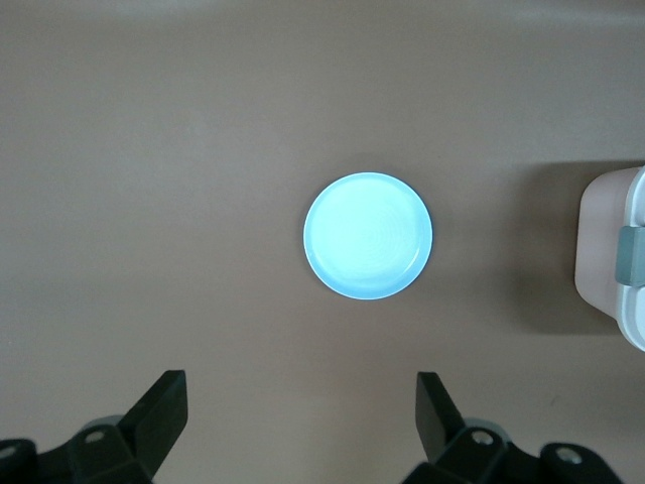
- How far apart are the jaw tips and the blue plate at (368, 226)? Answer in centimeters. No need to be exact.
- approximately 43 centimeters
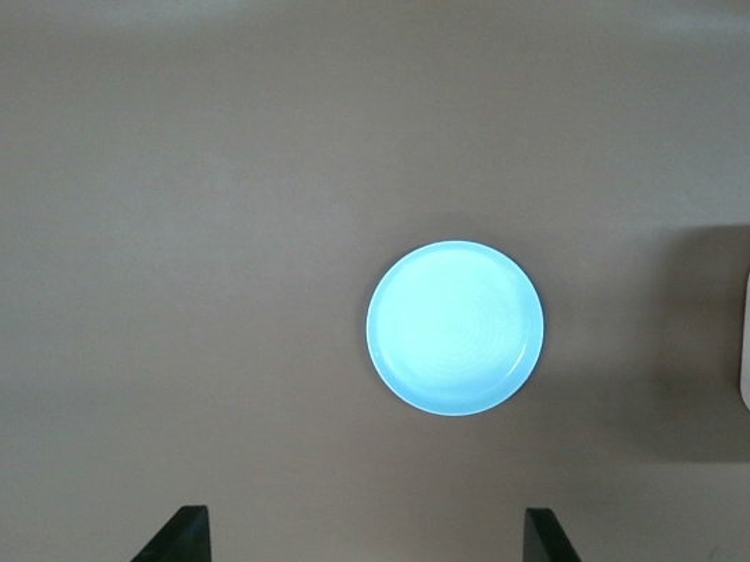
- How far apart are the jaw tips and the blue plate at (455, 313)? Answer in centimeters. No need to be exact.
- approximately 42 centimeters
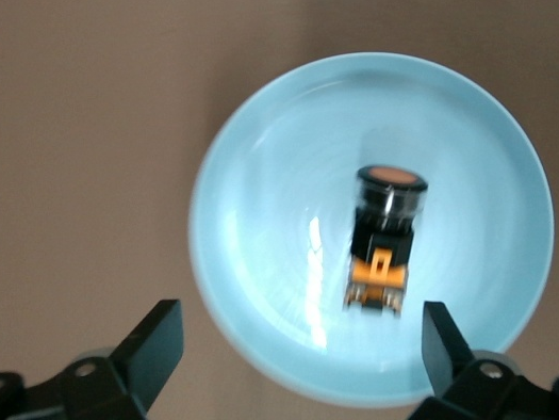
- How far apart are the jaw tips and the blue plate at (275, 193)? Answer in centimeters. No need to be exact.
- approximately 8 centimeters
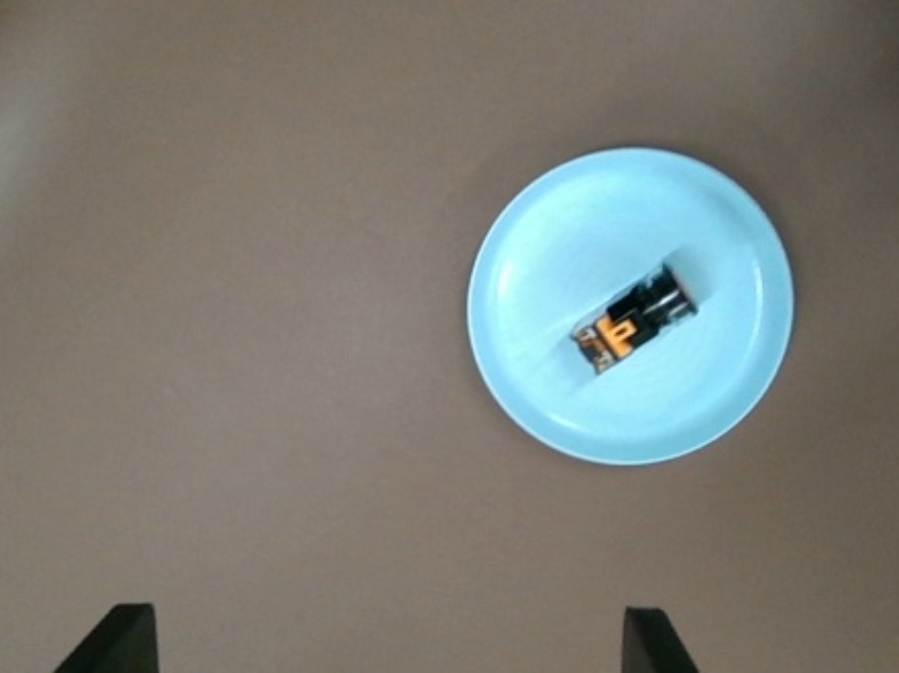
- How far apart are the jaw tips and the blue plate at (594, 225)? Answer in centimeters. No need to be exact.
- approximately 35 centimeters
